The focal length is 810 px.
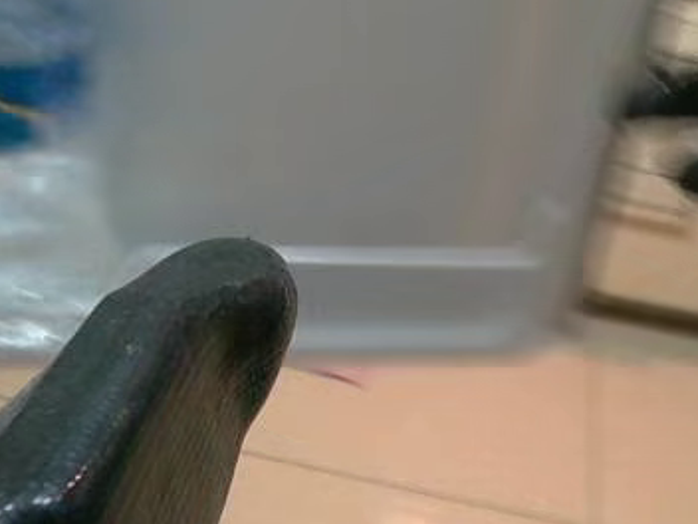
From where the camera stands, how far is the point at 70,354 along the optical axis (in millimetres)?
72

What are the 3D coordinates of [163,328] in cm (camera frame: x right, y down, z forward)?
(-1.6, 0.6, 7.4)

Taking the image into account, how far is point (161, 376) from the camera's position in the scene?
7.0 centimetres

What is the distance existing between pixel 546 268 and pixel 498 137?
0.070 meters

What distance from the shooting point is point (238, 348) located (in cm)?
8.5

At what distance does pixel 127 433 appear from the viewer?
65mm

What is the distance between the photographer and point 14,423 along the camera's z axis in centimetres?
6.5

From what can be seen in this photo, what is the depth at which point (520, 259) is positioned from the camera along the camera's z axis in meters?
0.384

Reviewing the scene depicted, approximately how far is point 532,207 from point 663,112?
78mm

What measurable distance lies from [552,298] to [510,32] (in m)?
0.133

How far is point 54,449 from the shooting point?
0.063 m

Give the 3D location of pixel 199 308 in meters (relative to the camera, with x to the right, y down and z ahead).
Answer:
(-0.014, 0.004, 0.078)

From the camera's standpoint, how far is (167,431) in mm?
70

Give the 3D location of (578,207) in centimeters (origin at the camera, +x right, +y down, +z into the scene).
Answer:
(10.4, -2.4, 35.8)

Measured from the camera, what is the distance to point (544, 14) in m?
0.323
